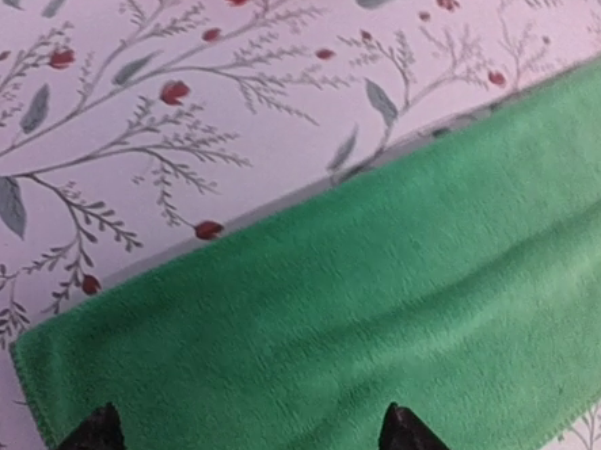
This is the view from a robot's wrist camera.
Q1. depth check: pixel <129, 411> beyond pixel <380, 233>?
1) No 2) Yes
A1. 1) No

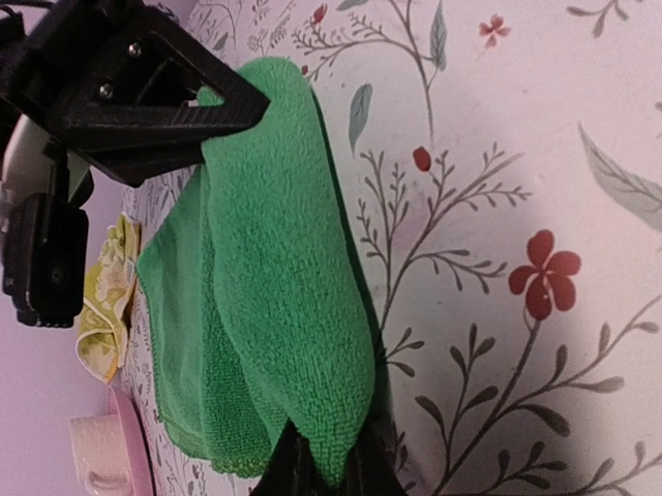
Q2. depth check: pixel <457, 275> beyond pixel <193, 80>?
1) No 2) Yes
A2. 1) No

